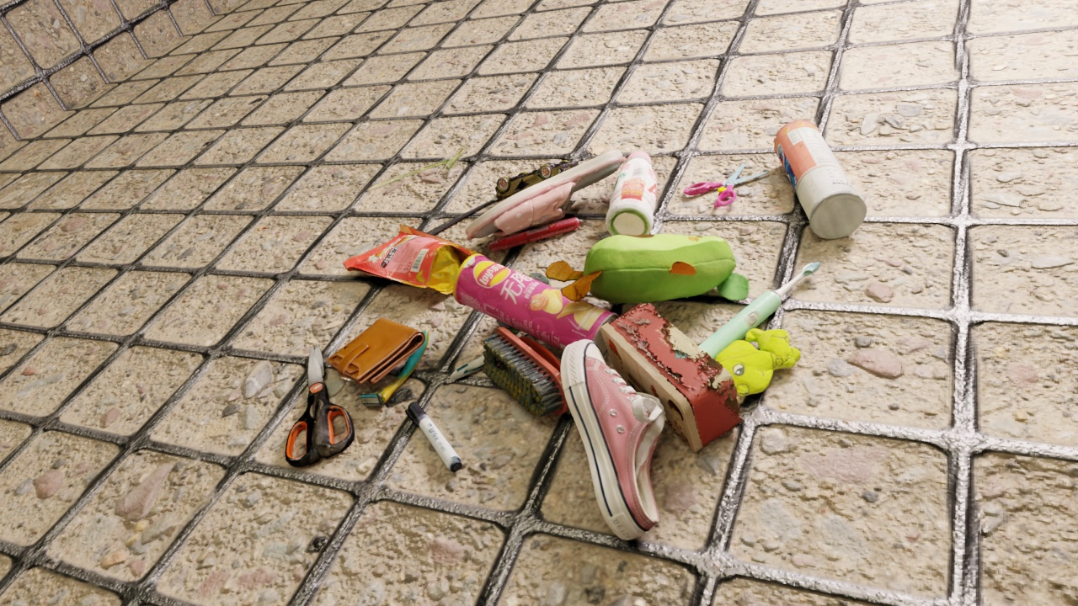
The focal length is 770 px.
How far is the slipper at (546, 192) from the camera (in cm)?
118.2
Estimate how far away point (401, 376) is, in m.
1.003
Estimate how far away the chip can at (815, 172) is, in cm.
107.5
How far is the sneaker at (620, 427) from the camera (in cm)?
79.9
